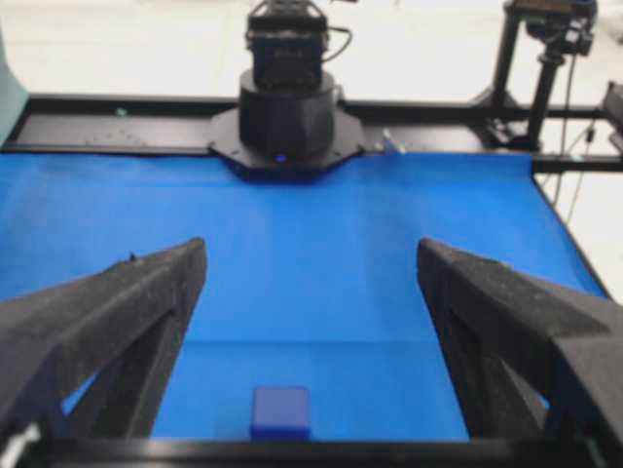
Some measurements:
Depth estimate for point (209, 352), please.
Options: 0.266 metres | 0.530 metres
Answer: 0.530 metres
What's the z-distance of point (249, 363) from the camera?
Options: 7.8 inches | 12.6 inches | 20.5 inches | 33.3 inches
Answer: 20.5 inches
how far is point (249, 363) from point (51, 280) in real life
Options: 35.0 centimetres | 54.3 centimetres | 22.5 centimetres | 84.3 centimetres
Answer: 22.5 centimetres
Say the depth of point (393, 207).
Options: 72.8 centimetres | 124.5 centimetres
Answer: 72.8 centimetres
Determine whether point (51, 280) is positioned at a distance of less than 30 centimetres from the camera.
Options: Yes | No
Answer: No
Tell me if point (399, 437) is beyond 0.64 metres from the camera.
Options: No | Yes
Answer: No
